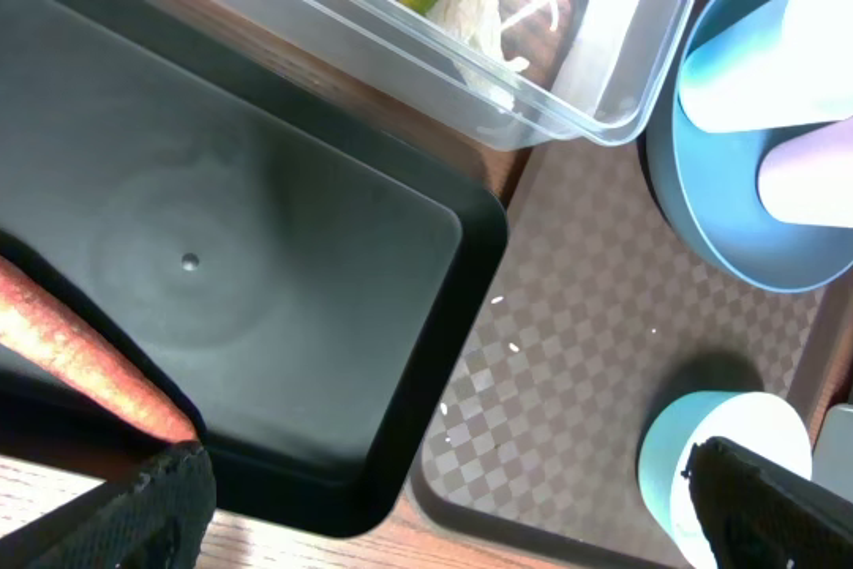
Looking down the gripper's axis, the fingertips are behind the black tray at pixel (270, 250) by 172 mm.
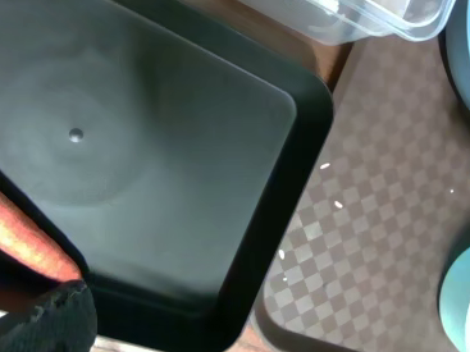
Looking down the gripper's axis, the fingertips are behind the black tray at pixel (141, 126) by 172 mm.
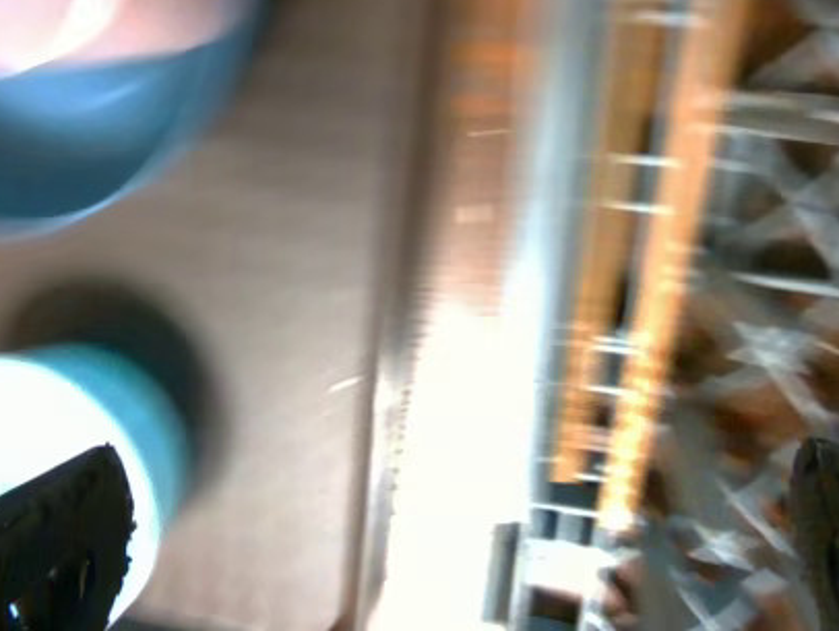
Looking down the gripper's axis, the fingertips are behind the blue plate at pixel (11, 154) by 182 mm.
